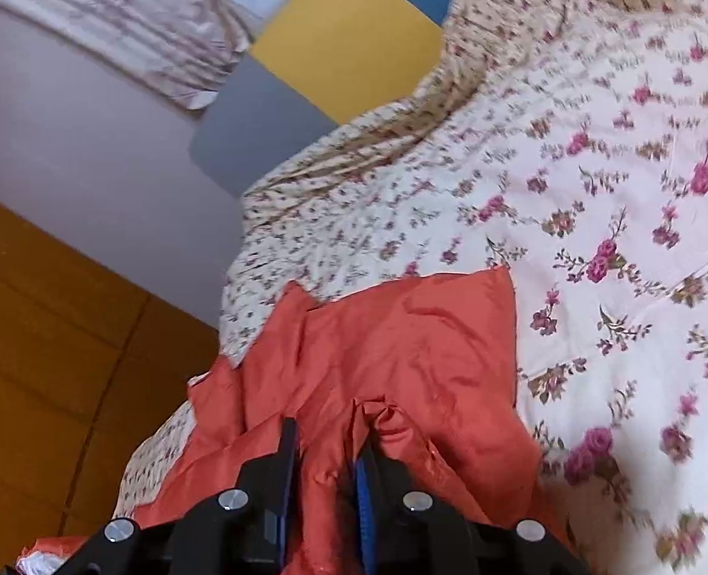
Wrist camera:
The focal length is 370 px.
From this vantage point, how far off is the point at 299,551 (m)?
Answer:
Approximately 0.069 meters.
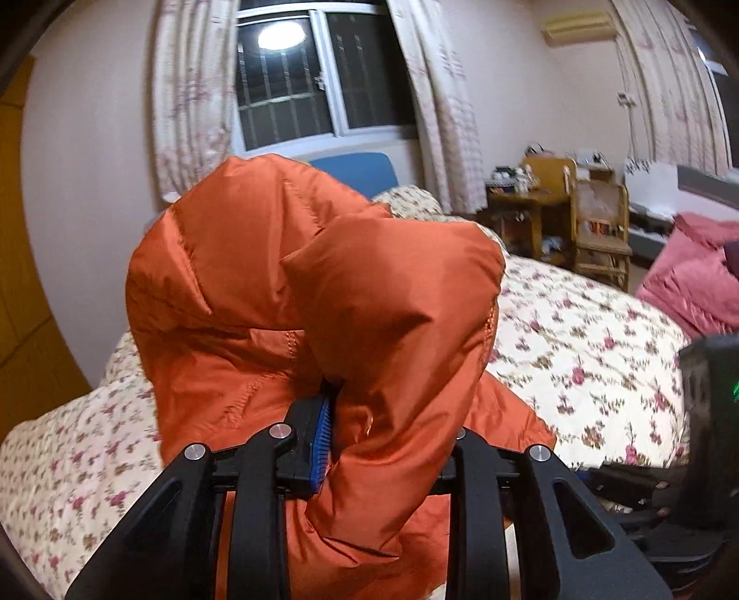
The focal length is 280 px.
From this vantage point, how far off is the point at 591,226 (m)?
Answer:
Approximately 1.321 meters.
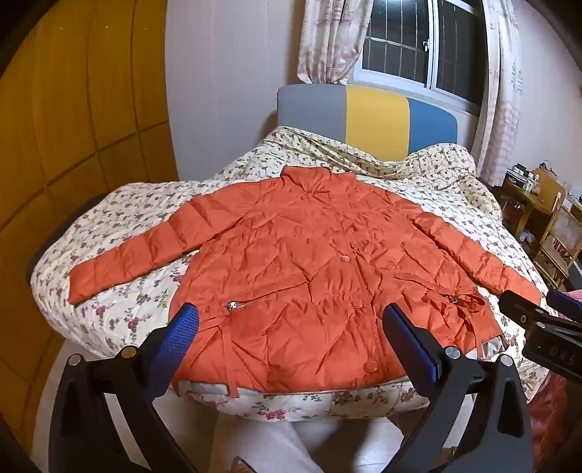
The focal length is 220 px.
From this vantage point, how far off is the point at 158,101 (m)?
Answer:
Approximately 1.123 meters.
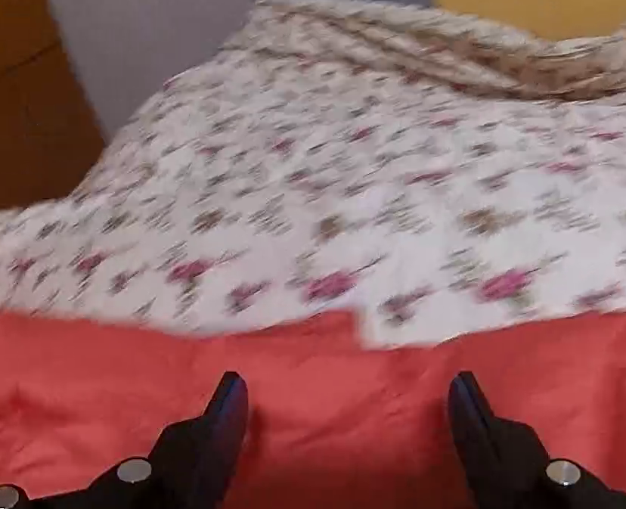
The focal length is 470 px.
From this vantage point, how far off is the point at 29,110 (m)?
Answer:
Approximately 1.251 meters.
